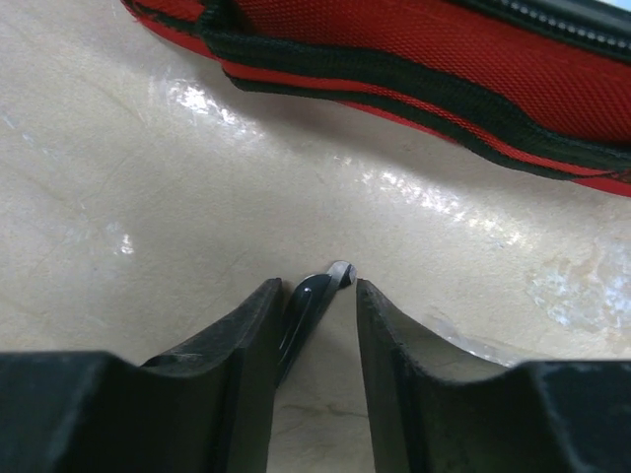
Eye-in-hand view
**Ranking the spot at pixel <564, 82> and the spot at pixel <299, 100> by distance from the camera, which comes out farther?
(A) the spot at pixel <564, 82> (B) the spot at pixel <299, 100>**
(B)

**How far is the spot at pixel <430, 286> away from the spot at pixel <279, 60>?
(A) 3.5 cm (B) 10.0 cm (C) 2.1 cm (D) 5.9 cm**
(B)

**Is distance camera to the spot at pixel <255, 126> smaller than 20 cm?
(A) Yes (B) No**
(A)

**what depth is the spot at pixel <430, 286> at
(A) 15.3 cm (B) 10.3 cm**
(A)

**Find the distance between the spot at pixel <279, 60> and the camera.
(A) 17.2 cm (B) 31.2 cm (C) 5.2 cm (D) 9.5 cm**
(D)

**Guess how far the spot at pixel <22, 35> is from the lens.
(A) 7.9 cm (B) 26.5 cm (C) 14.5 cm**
(C)

